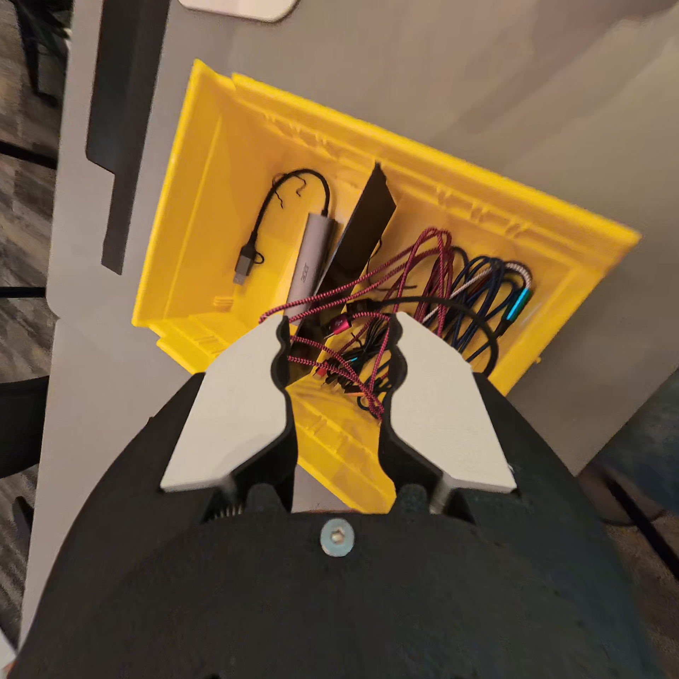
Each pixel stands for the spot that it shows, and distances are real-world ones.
### Report the point-to-point distance between point <91, 59> and point <129, 265>.
approximately 26.7 cm

### How much farther away does point <671, 636> sit than point <91, 59>?
approximately 40.4 cm

### For this image, determine the depth of point <129, 265>.
approximately 40.6 cm

### How much distance separates the camera from point <111, 162>?
approximately 38.9 cm

### Camera-to-point <479, 188> range?
approximately 14.8 cm

